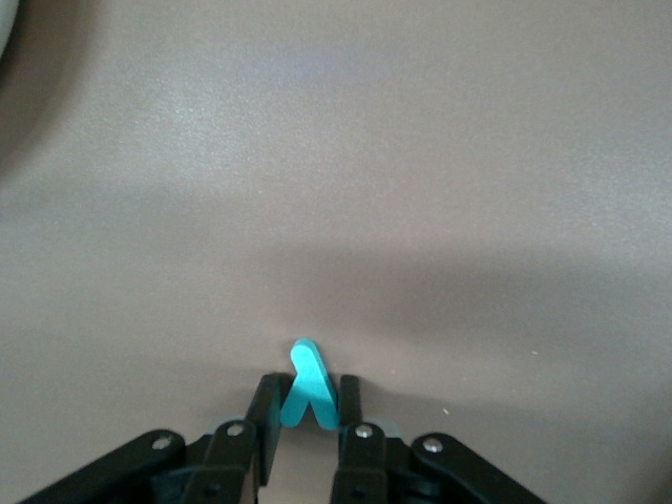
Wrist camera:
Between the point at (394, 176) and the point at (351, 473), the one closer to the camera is the point at (351, 473).
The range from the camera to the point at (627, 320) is 15 cm.
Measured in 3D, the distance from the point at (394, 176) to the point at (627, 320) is 10 cm.
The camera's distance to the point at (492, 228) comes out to 15 cm.
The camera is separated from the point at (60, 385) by 17 cm.
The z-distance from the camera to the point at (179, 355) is 16 cm.
